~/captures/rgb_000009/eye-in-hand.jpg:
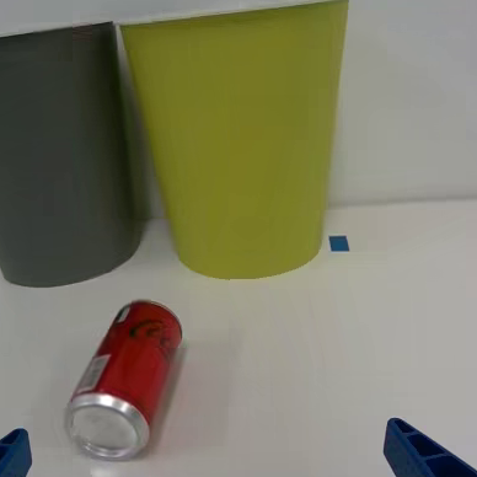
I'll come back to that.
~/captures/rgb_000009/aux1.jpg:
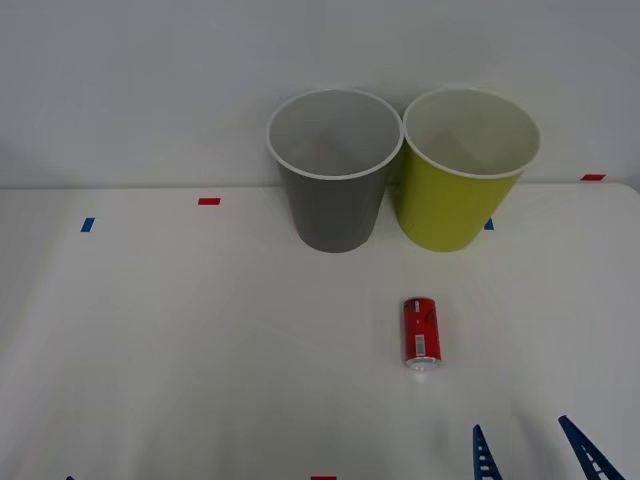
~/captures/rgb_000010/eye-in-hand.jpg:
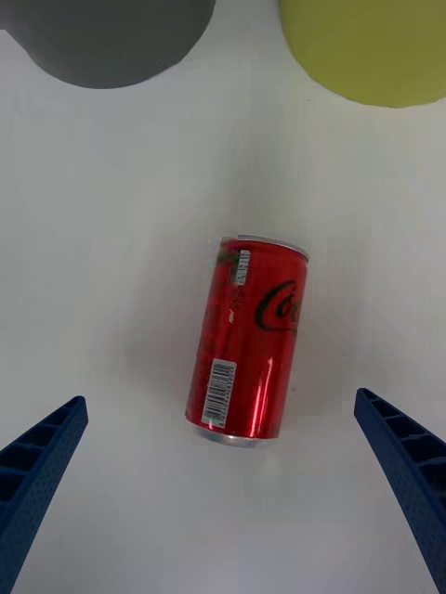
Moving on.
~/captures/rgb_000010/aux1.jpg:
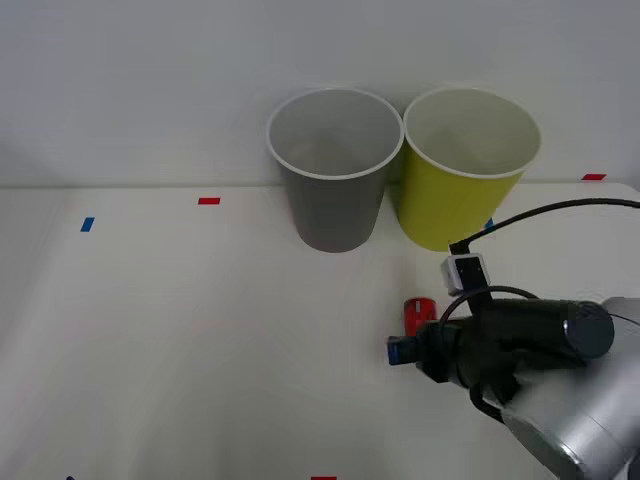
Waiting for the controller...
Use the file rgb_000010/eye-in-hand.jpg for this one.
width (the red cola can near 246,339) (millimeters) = 51
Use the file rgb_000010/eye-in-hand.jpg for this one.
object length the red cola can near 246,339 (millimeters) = 105
